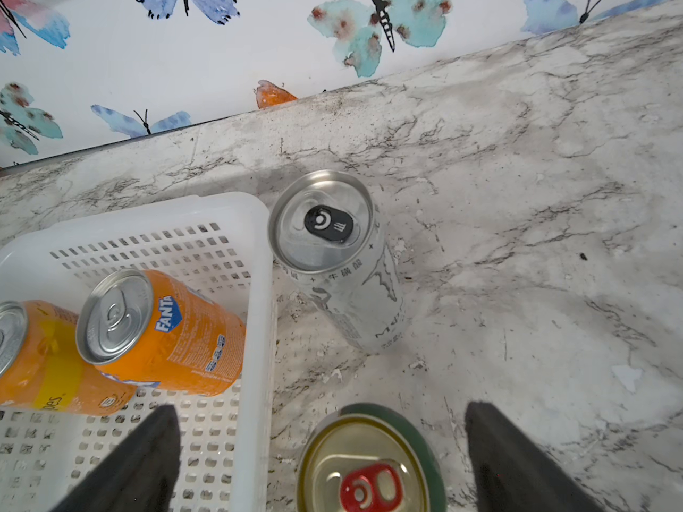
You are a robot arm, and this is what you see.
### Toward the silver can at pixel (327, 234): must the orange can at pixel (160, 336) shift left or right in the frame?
Right.

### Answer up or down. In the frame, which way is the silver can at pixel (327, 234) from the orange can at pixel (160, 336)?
Up.

